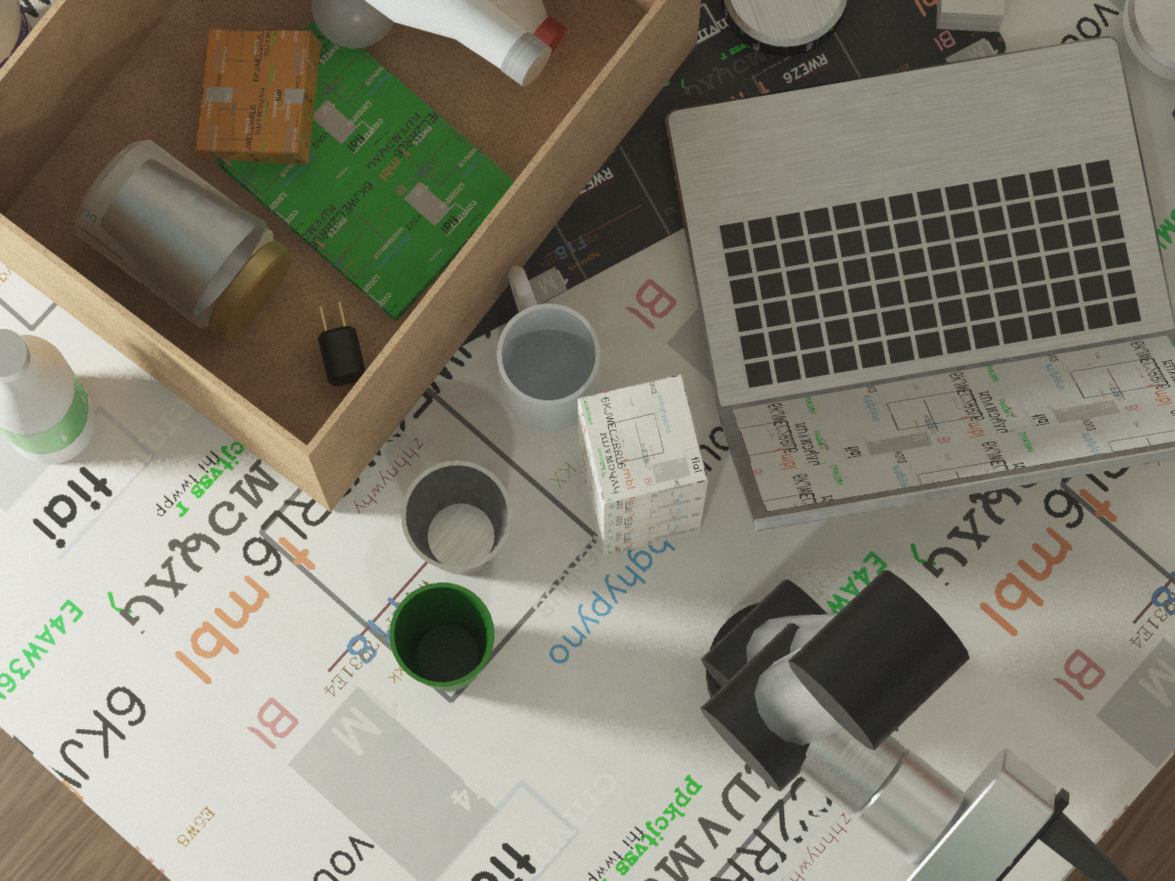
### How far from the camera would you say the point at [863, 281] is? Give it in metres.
Approx. 2.8 m

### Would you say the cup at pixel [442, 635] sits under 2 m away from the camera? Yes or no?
No

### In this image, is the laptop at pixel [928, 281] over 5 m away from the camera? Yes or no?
No

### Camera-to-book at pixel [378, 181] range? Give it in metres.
Approx. 2.8 m

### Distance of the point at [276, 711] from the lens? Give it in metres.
Approx. 2.7 m

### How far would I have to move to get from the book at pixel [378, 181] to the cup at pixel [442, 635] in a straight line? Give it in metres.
Approx. 0.3 m

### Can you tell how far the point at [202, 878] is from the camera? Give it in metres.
Approx. 2.7 m

